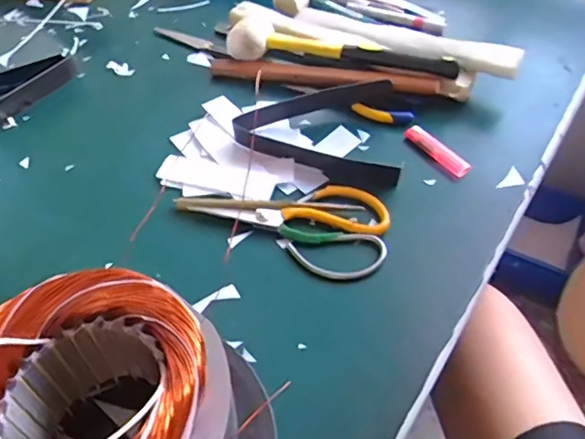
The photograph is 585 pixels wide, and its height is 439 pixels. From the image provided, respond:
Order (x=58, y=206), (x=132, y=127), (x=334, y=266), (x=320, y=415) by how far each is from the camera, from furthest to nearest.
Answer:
(x=132, y=127) > (x=58, y=206) > (x=334, y=266) > (x=320, y=415)

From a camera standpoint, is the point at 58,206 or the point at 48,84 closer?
the point at 58,206

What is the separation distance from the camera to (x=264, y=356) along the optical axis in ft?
1.380

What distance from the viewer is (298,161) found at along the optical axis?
0.542 m

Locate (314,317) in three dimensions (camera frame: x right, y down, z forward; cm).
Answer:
(1.9, 8.1, 44.3)

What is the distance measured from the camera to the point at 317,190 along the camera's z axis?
0.518 metres

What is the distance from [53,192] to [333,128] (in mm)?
311

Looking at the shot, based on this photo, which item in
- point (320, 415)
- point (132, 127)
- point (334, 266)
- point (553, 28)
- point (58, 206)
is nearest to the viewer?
point (320, 415)

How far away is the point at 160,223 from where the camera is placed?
49.8 centimetres

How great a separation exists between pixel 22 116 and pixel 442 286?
0.514m

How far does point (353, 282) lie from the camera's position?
464mm

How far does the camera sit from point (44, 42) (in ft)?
2.328

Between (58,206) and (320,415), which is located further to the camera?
(58,206)

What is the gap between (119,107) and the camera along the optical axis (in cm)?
61.3

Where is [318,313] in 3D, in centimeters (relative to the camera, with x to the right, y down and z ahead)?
(2.2, 7.8, 44.5)

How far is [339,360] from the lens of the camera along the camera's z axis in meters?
0.432

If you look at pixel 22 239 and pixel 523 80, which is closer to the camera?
pixel 22 239

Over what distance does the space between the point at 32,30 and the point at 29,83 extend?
0.533ft

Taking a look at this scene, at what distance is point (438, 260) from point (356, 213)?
0.285 ft

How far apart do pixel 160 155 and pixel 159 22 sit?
0.288 m

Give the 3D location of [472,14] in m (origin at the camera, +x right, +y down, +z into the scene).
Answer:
(0.275, -0.313, 0.757)

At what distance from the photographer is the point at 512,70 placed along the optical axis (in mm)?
578

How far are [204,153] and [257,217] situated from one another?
0.374ft
